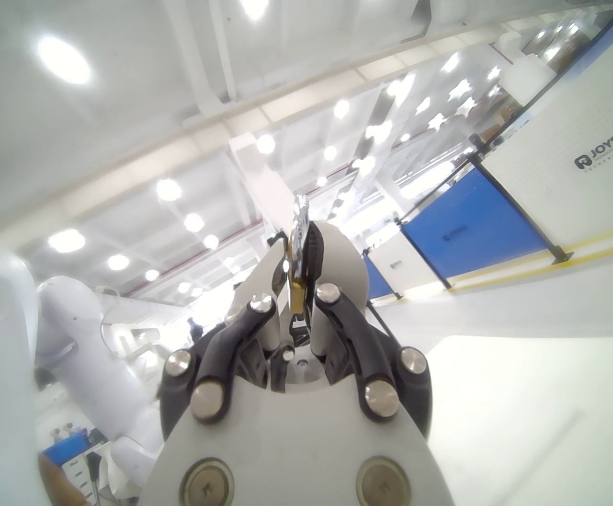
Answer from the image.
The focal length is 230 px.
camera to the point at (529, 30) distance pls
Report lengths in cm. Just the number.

432

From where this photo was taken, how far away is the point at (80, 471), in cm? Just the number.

185

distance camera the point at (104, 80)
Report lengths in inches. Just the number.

88

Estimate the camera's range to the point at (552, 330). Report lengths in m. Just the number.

1.22

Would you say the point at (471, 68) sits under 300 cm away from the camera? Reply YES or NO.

NO

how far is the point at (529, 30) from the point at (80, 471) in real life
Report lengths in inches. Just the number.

395

